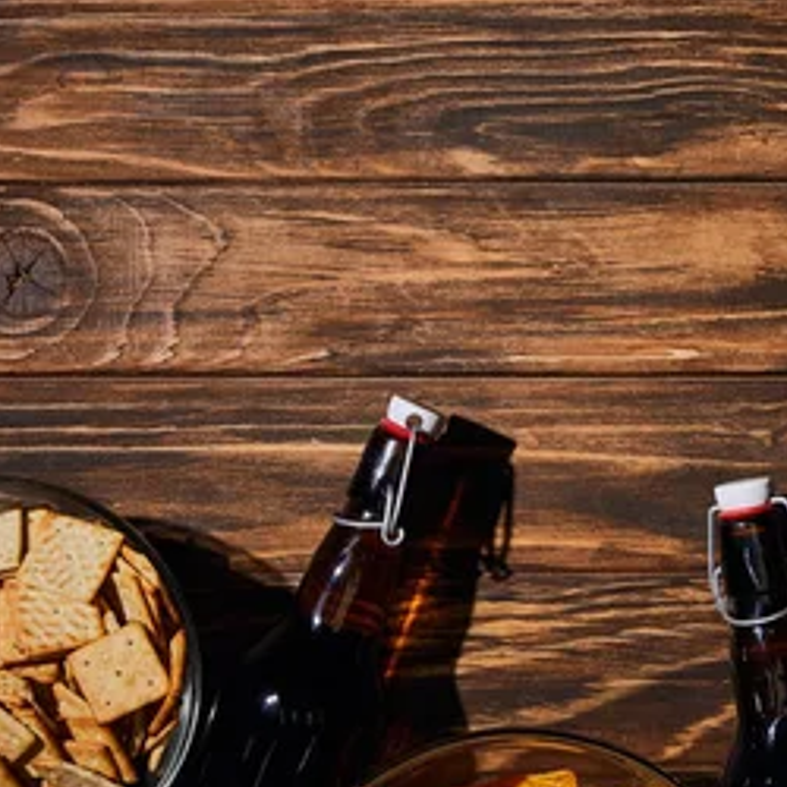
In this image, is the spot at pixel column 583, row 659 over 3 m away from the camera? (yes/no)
no
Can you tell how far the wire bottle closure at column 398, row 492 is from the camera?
1.107 m
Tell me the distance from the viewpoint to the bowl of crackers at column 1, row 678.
1.098 m
